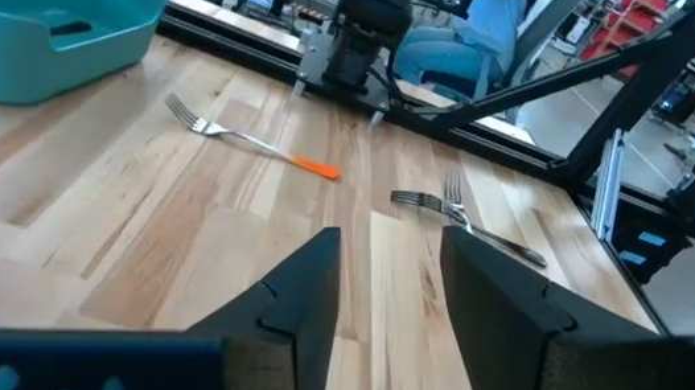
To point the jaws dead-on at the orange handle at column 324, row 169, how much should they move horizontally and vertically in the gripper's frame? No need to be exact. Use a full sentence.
Aligning the claw with the orange handle at column 324, row 169 in the gripper's frame takes 4 cm to the left and 9 cm down.
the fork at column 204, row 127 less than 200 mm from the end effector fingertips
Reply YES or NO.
NO.
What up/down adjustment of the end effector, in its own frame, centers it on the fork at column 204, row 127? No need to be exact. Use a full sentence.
The up/down offset of the fork at column 204, row 127 from the tool axis, in the gripper's frame, is 4 cm down.
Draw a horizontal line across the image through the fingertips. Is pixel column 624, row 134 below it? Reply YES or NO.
NO.
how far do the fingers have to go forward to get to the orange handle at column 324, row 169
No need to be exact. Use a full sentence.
Ignoring sideways offset, the orange handle at column 324, row 169 is ahead of the fingertips along the approach axis by 31 cm.
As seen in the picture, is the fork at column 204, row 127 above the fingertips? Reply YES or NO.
YES.
